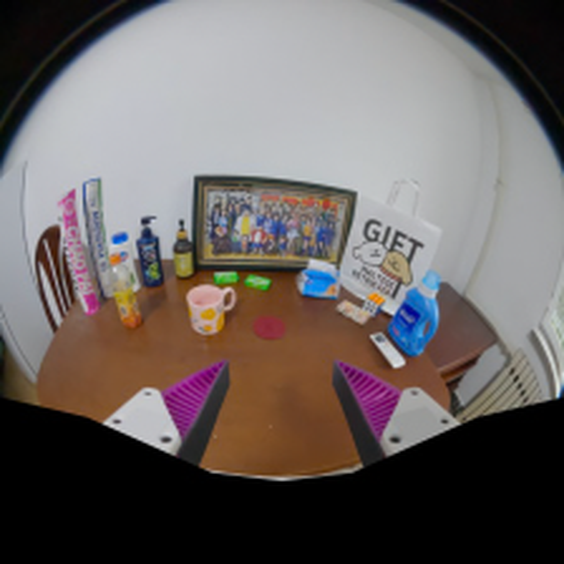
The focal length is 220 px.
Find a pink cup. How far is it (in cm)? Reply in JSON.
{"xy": [207, 295], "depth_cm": 56.8}
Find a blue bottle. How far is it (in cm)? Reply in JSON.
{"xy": [416, 321], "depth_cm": 53.0}
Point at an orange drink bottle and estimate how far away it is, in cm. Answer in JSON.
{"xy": [122, 285], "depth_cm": 42.7}
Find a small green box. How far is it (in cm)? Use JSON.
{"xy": [250, 280], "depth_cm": 75.3}
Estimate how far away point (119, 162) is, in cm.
58.5
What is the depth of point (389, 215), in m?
0.635
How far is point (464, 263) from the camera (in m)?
1.238
